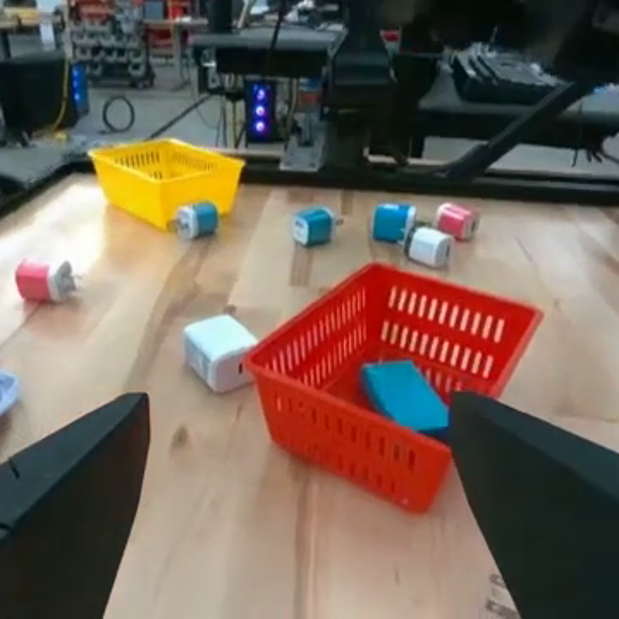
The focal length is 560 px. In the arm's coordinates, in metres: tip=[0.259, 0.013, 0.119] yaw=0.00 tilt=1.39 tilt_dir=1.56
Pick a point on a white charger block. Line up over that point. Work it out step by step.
White charger block: at (219, 341)
Spot straight below the gripper: below the picture
Gap right in the picture ~ -0.029 m
Gap up in the picture ~ 0.207 m
Picture right, in the arm's axes = (cos(yaw), sin(yaw)) = (cos(0.00), sin(0.00)) = (1.000, 0.000)
Picture up, in the arm's axes = (-sin(yaw), cos(yaw)) = (0.000, 1.000)
Move = gap right * picture right + gap up * picture up = -0.029 * (1.000, 0.000) + 0.207 * (0.000, 1.000) = (-0.029, 0.207) m
Goal = tip + move = (0.259, 0.013) + (-0.029, 0.207) = (0.230, 0.220) m
Length of the move = sqrt((-0.029)**2 + 0.207**2) = 0.209 m
Already lined up (within 0.02 m)? 0.209 >= 0.02, so no
